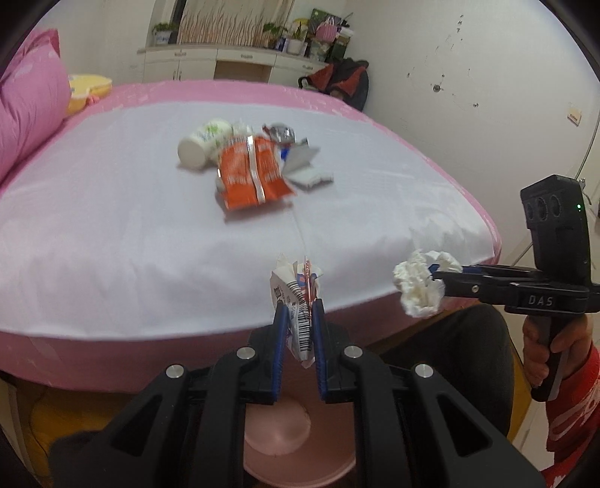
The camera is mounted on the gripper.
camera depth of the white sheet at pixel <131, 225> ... 22 cm
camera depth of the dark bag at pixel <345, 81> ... 172 cm
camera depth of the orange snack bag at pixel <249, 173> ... 27 cm
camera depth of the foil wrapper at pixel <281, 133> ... 43 cm
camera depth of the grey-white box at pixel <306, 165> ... 38 cm
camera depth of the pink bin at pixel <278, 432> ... 48 cm
